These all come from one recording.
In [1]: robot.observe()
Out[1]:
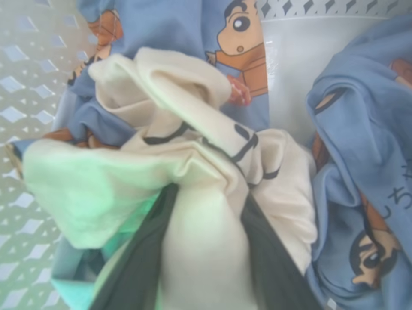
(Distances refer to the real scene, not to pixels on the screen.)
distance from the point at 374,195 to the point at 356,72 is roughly 44 millimeters
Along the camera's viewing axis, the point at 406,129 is 69 millimeters out.
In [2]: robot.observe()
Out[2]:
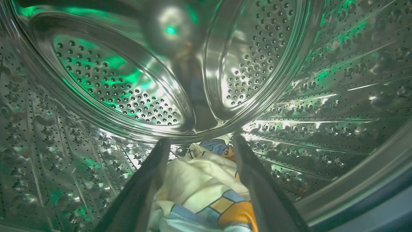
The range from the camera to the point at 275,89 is 311 millimeters.
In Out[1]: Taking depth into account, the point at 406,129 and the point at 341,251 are 49 millimeters apart.
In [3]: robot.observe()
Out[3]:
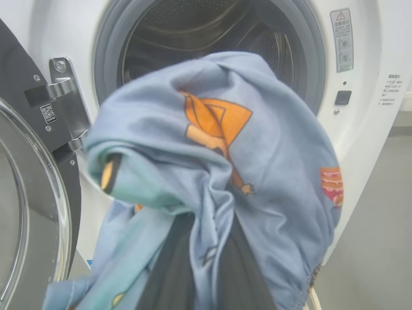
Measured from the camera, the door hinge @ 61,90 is 259 millimeters away.
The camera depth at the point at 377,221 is 654 millimeters.
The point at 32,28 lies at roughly 230 millimeters from the camera.
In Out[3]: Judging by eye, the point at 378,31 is 251 millimeters from the camera.
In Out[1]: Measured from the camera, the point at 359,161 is 74 millimeters away.
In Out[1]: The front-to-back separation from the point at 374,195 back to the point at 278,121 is 65 millimeters.
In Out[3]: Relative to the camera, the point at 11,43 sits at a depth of 195 millimeters.
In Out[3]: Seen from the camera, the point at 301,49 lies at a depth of 278 millimeters.
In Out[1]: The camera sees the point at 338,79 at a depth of 71 millimeters.
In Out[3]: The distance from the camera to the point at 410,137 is 1107 millimeters.
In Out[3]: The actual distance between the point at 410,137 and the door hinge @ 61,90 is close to 1571 millimeters.
